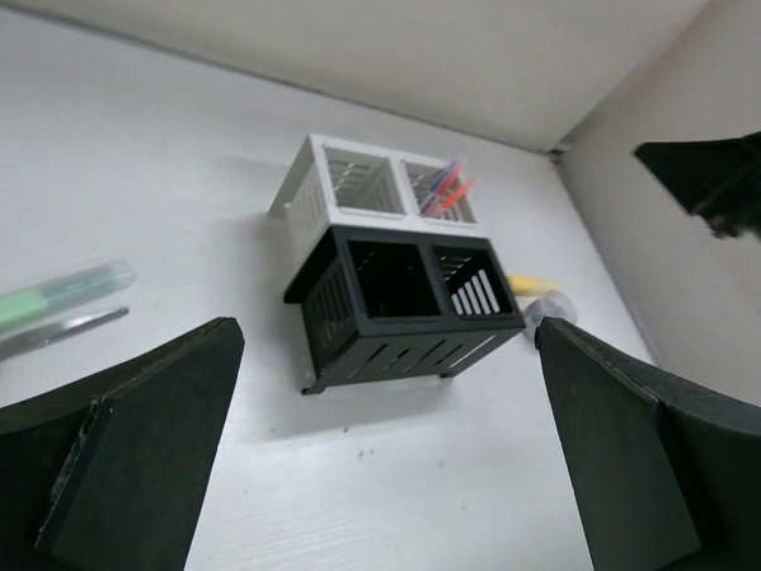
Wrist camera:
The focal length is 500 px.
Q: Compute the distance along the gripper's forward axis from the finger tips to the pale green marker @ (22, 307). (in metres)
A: 0.136 metres
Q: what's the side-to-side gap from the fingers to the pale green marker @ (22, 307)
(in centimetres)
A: left 28.9 centimetres
